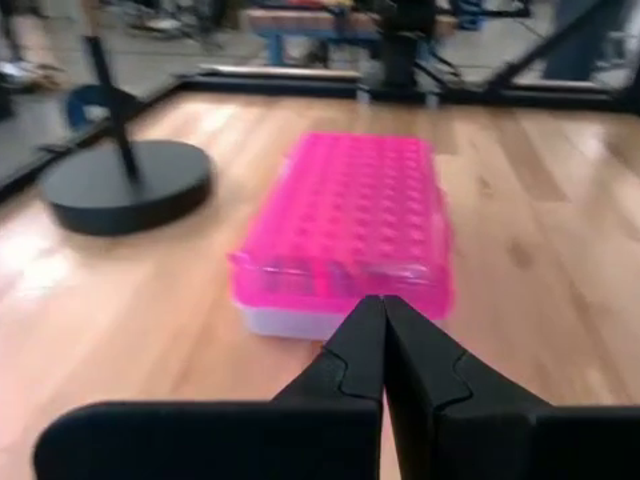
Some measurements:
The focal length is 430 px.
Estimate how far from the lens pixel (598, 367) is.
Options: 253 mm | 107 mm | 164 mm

253 mm

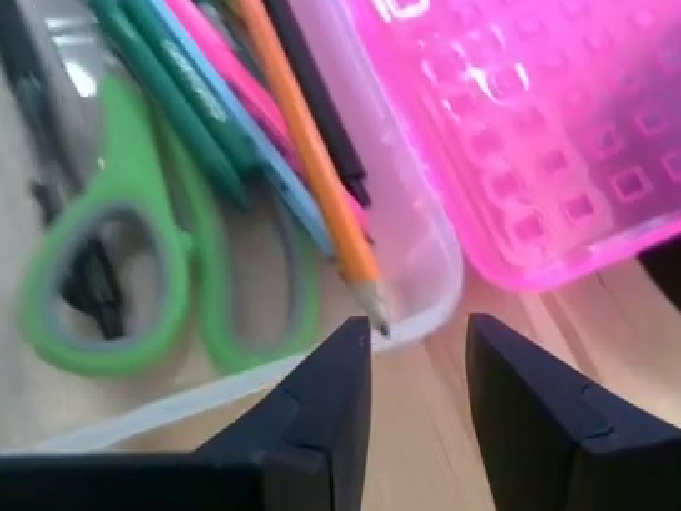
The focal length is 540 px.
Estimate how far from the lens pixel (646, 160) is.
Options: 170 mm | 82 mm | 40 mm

170 mm

